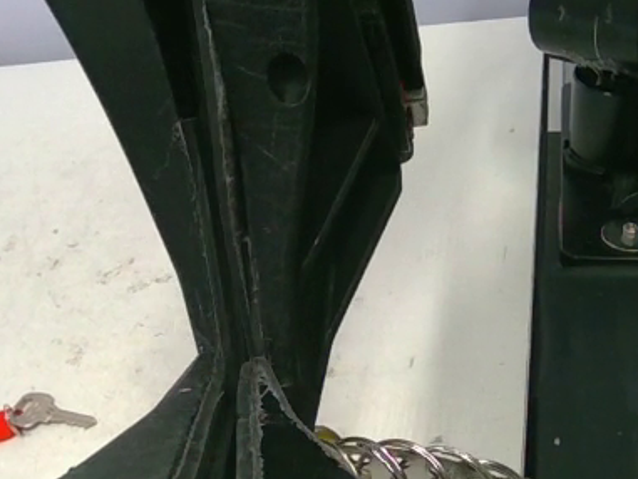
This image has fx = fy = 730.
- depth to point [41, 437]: 37.2 cm
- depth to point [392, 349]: 38.2 cm
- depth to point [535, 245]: 43.3 cm
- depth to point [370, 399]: 35.9 cm
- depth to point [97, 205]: 55.1 cm
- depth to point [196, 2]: 14.0 cm
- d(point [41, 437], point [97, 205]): 22.4 cm
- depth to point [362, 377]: 37.0 cm
